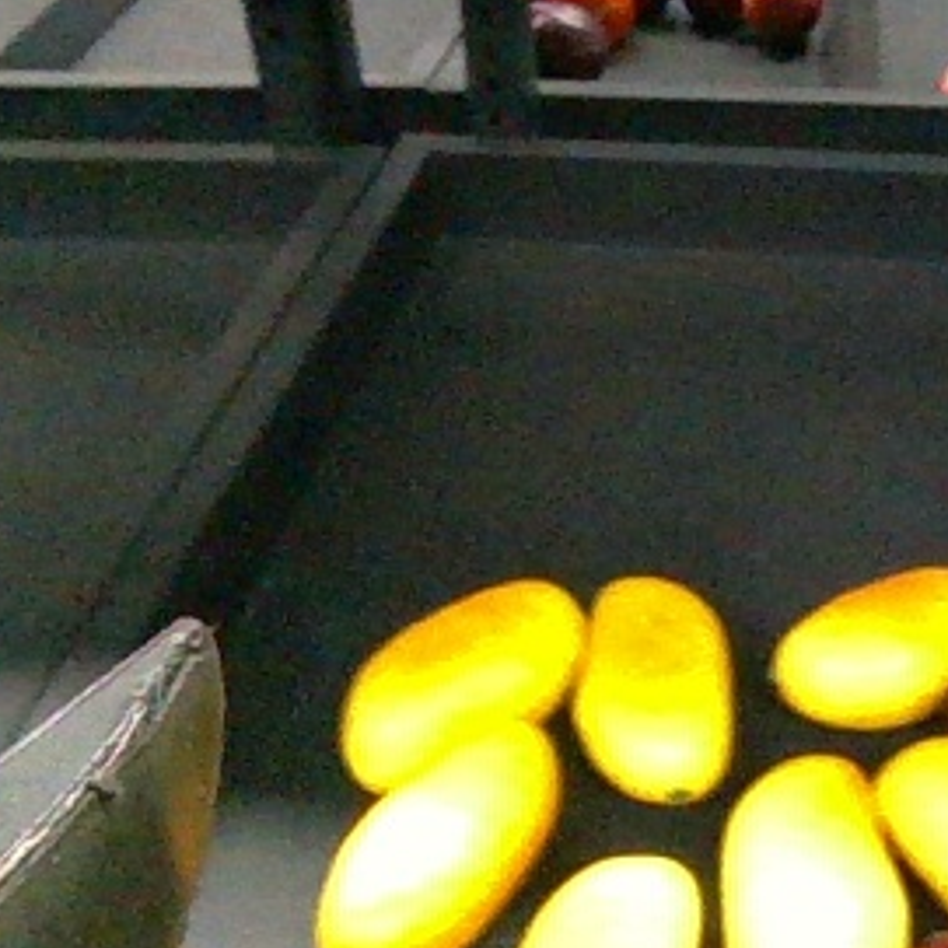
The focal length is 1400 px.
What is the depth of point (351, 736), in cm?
57.9
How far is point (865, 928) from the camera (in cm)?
48.0
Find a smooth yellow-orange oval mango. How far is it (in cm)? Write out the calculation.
Position in the image: (491, 652)
Edges: (341, 729), (585, 624)
Size in the image = √((585 - 341)² + (729 - 624)²) = 266 px
Real size ≈ 11.4 cm
Depth = focal length × real size / size in the image = 1400 × 11.4 / 266 = 60.0 cm
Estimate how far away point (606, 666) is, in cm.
60.5
